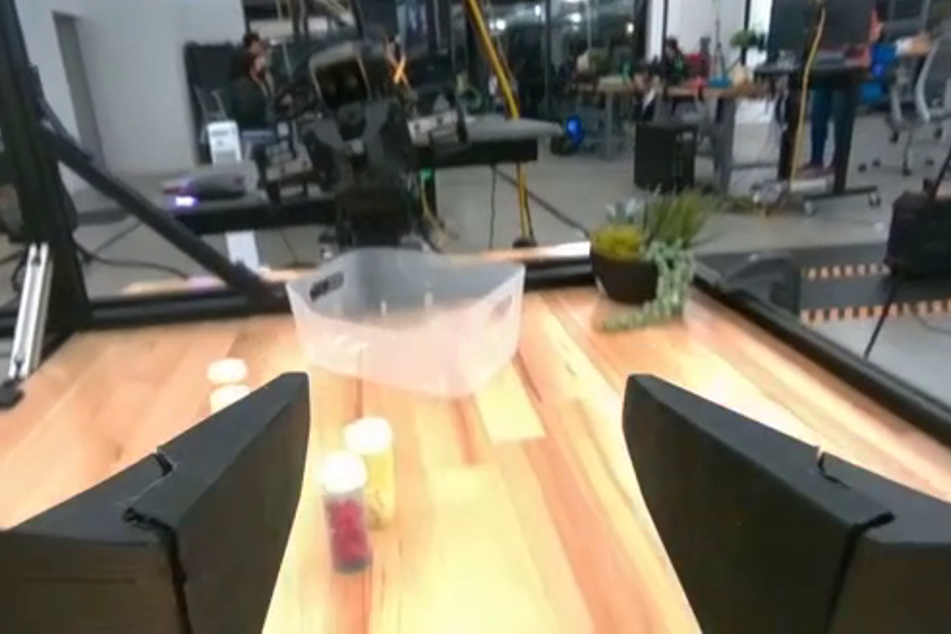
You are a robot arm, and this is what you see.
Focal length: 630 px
Prompt: how much further does the gripper need to advance to be level with the white cap at (370, 433)
Use cm.
Response: roughly 22.6 cm

Prompt: How much left-right adjustment before the fingers are lined up with the white cap at (370, 433)? Use cm.
Response: left 3.7 cm

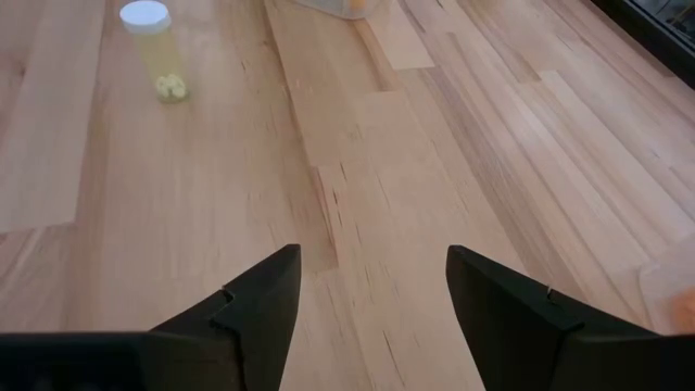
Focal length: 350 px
Prompt: how much further does the gripper need to advance to be level with the small medicine bottle at (146, 17)
Use cm.
Response: roughly 13.8 cm

Prompt: How much left-right adjustment before the fingers are lined up with the small medicine bottle at (146, 17)? Use cm.
Response: left 13.0 cm

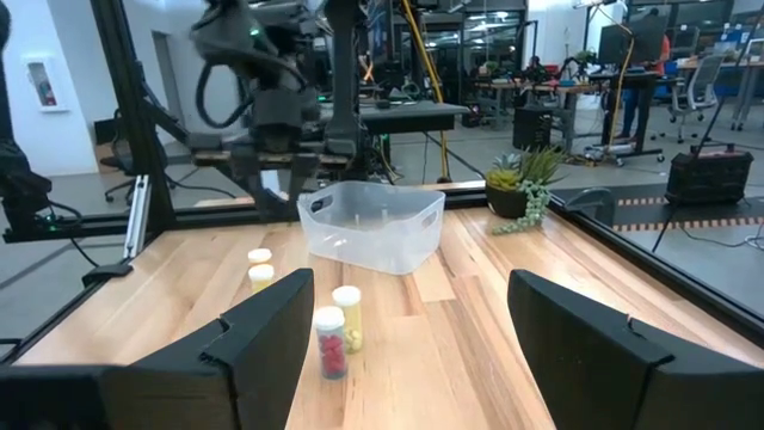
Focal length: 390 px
Prompt: how much further does the gripper need to advance to be level with the round white bottle cap at (258, 256)
Use cm.
Response: roughly 31.8 cm

Prompt: How much left-right adjustment before the fingers are lined up with the round white bottle cap at (258, 256)? Use cm.
Response: left 15.4 cm

